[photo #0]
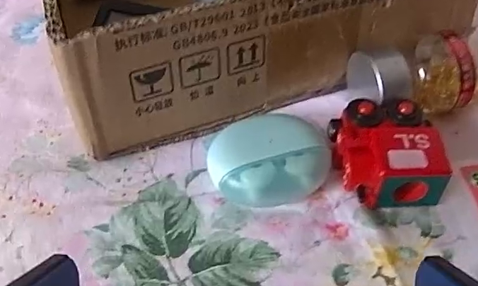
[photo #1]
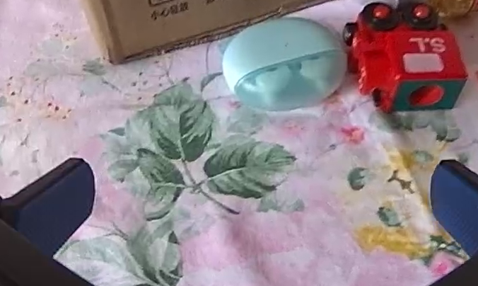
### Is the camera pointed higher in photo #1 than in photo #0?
no

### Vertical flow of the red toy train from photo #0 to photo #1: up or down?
up

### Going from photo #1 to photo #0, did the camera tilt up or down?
up

